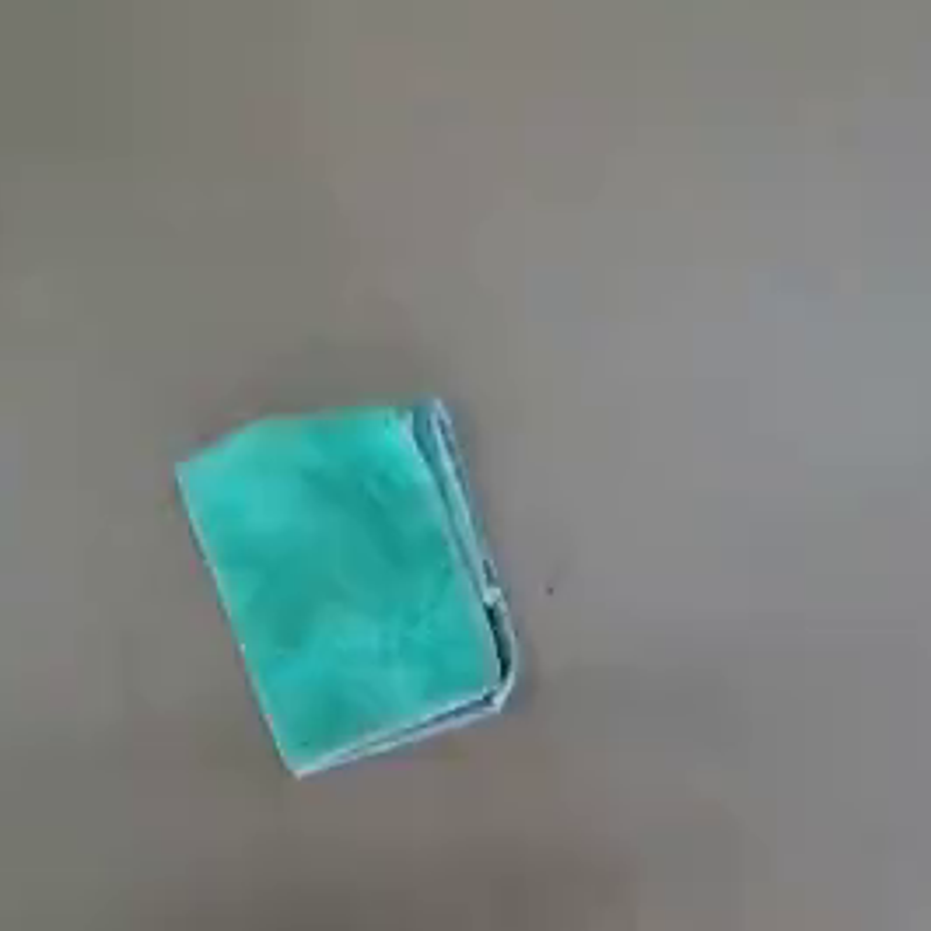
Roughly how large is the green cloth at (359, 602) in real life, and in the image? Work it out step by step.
Actual size ≈ 14.5 cm
Endpoints: (303, 419), (402, 740)
Apparent size = √((402 - 303)² + (740 - 419)²) = 336 px
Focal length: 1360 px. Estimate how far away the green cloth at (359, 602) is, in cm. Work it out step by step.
Depth = focal length · actual size / apparent size = 1360 · 14.5 / 336 = 58.7 cm
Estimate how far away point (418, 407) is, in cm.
57.8
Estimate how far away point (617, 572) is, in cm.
59.7
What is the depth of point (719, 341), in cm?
58.4
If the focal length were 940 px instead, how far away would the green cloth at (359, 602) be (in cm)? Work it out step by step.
Depth = focal length · actual size / apparent size = 940 · 14.5 / 336 = 40.6 cm
